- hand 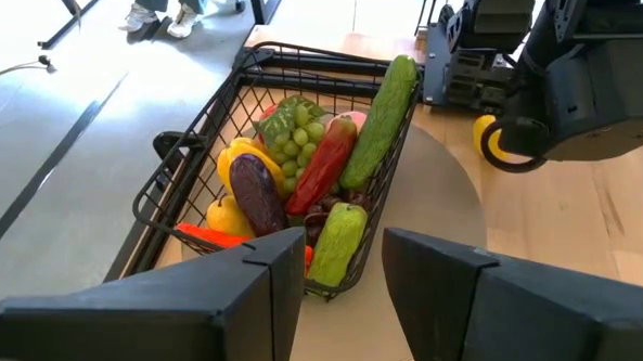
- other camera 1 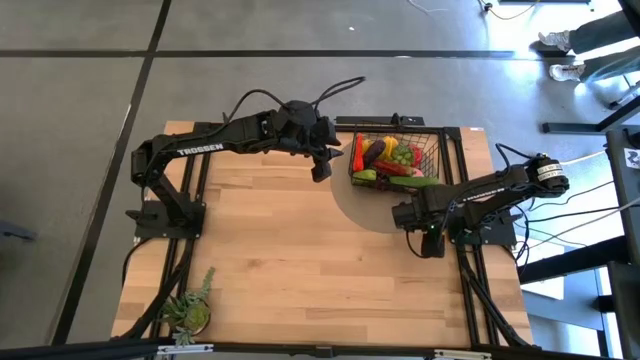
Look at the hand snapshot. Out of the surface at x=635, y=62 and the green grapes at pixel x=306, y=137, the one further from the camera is the green grapes at pixel x=306, y=137.
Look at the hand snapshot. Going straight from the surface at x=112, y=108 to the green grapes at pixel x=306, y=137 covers 1821 mm.
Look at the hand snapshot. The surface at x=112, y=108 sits 1824 mm from the camera.
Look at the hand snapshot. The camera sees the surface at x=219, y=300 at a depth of 45 mm.
